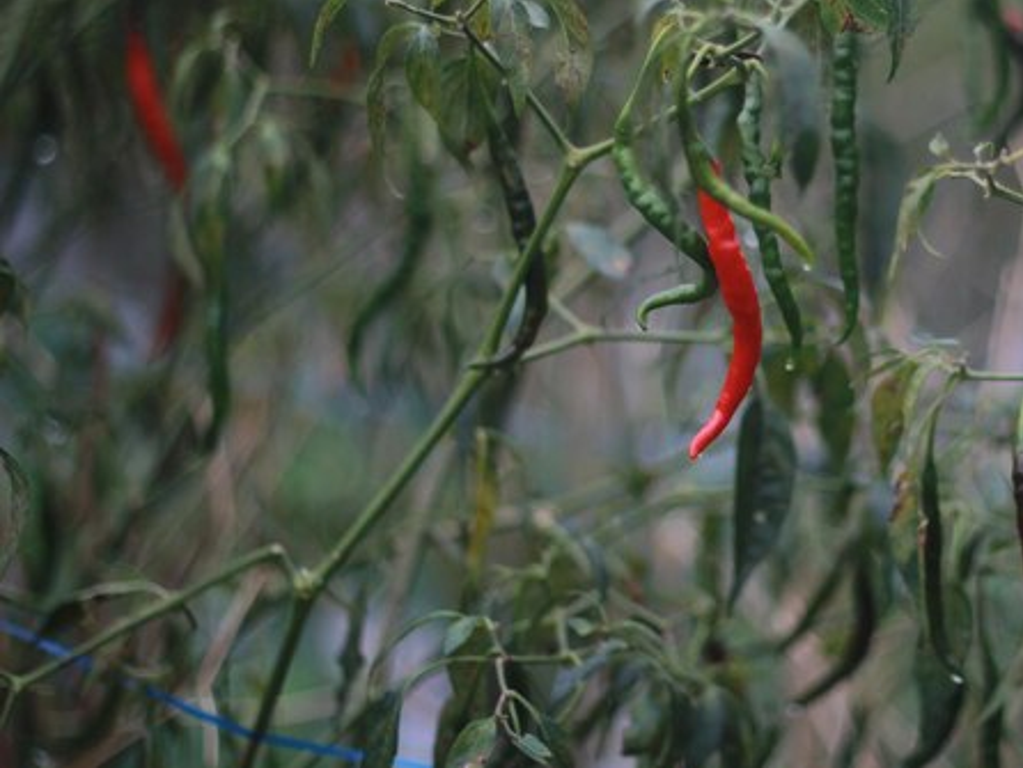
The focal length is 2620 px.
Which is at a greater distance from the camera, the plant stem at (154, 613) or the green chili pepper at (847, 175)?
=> the plant stem
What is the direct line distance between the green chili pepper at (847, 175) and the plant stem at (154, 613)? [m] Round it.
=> 0.37 m
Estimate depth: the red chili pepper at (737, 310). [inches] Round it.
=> 38 in
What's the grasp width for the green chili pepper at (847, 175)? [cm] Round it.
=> 1 cm
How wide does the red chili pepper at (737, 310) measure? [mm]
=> 12 mm
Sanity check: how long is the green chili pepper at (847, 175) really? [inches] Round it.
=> 4 in
